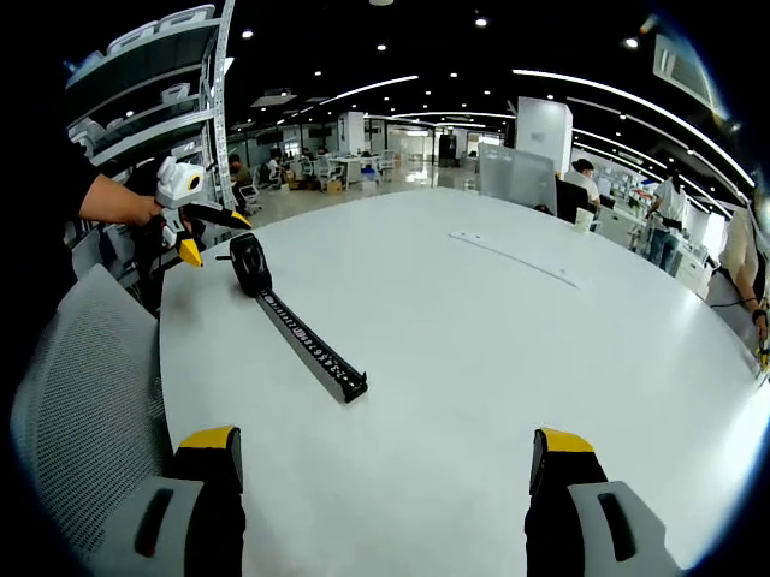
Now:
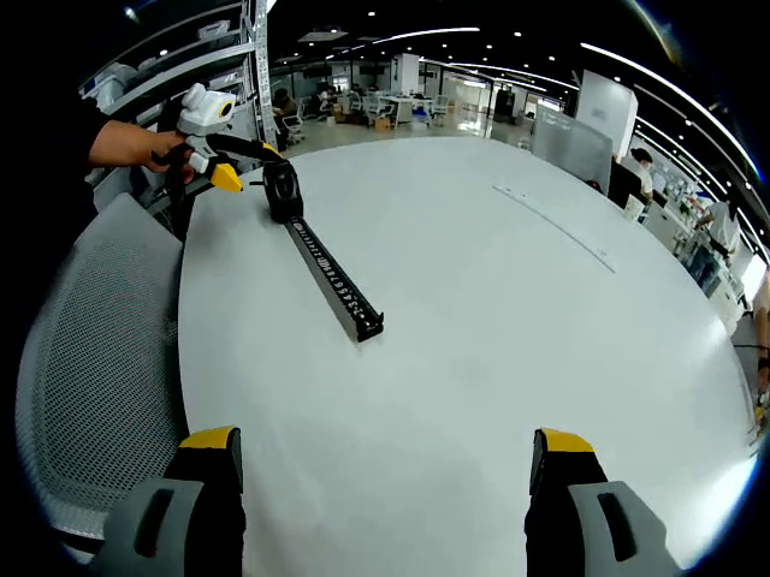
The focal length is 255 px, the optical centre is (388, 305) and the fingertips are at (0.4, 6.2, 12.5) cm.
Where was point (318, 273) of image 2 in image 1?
[295, 343]
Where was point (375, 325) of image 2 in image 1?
[360, 384]
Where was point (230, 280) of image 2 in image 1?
[210, 354]
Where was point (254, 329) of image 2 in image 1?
[241, 401]
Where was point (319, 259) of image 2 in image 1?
[294, 329]
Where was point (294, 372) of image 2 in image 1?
[286, 438]
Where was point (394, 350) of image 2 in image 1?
[380, 405]
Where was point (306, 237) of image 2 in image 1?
[278, 309]
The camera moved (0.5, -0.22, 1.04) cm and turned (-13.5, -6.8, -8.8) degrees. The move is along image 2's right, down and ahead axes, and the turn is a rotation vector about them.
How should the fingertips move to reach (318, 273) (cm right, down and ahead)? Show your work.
Match in image 1: (295, 343)
Lens distortion: too large to triangulate
Depth: about 25.9 cm
Right of the camera: about -7.4 cm
Down from the camera: about -3.4 cm
From the fingertips = (right, down, depth) - fingertips = (-7.4, -3.4, 25.9) - (0.4, 6.2, 12.5) = (-7.8, -9.6, 13.4) cm
Between the fingers? no
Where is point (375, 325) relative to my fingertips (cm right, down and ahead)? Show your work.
Match in image 1: (360, 384)
Lens distortion: small
With the camera's turn undone = (360, 384) rotated by (13.5, 6.8, 8.8) degrees = (384, 319)
Shift in x = 384 - 375 = 9 px, too small to triangulate
Depth: about 20.9 cm
Right of the camera = (x - centre x) * depth / focal length = (375 - 388) * 20.9 / 255 = -1.1 cm
Down from the camera = (y - centre y) * depth / focal length = (325 - 305) * 20.9 / 255 = 1.6 cm
From the fingertips = (right, down, depth) - fingertips = (-1.1, 1.6, 20.9) - (0.4, 6.2, 12.5) = (-1.5, -4.6, 8.4) cm
Between the fingers? no
